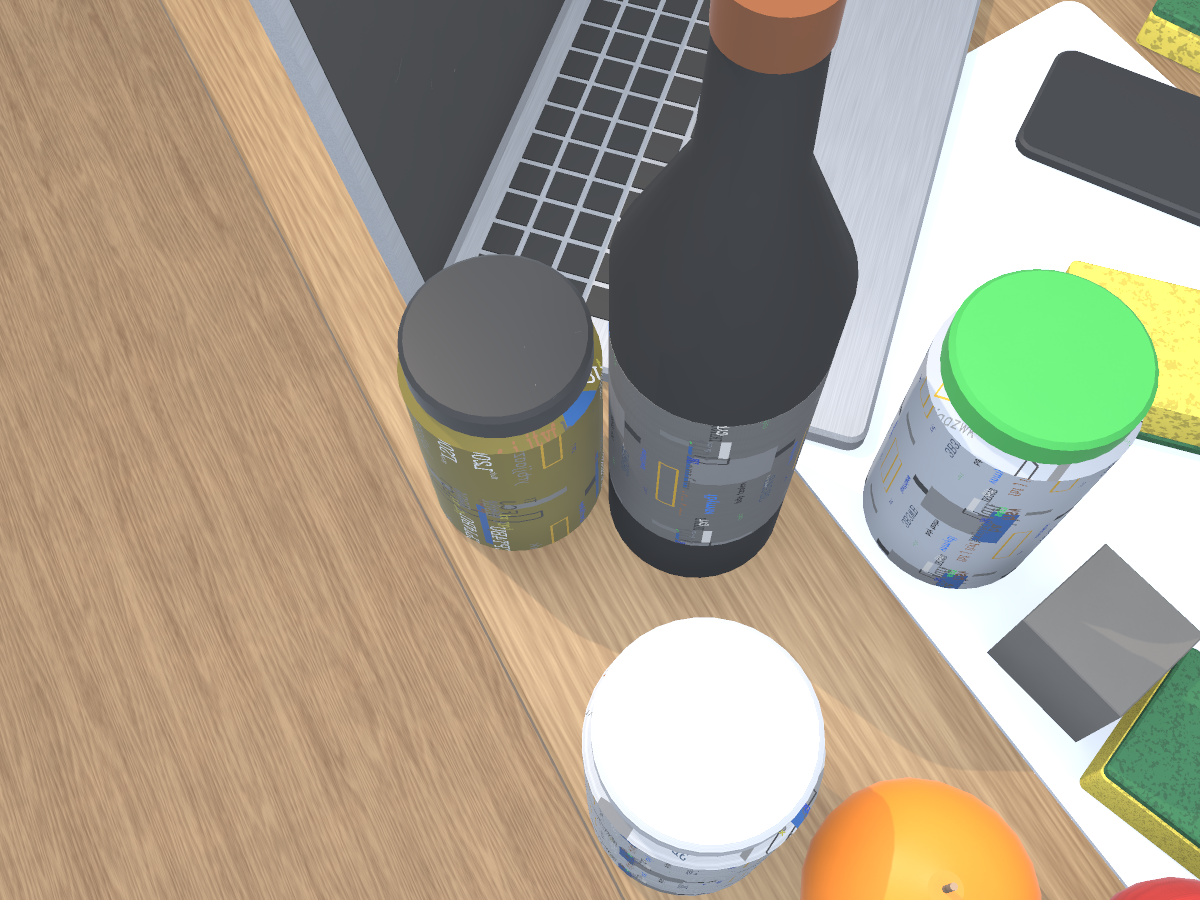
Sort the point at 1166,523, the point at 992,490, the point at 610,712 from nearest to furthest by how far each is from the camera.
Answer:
the point at 610,712
the point at 992,490
the point at 1166,523

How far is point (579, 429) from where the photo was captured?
439 mm

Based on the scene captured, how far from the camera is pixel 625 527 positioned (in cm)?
50.6

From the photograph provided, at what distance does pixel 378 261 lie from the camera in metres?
0.586

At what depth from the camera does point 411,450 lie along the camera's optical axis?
0.543 m

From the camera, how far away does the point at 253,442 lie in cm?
127.2

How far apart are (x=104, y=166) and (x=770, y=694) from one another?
4.285ft

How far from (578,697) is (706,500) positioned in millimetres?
113

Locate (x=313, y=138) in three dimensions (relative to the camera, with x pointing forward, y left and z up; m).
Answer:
(0.618, 0.148, 0.161)

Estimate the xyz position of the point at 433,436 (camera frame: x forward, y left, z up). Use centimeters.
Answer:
(43.0, 6.0, 0.5)

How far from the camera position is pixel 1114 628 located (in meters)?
0.454

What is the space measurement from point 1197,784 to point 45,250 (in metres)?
1.318

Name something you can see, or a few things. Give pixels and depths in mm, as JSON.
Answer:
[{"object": "bottle", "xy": [728, 299], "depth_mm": 331}]

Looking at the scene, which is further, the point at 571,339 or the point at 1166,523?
the point at 1166,523

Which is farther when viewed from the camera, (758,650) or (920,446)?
(920,446)

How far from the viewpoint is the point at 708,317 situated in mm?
337

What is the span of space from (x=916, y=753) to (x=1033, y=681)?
55mm

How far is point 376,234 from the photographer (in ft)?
1.640
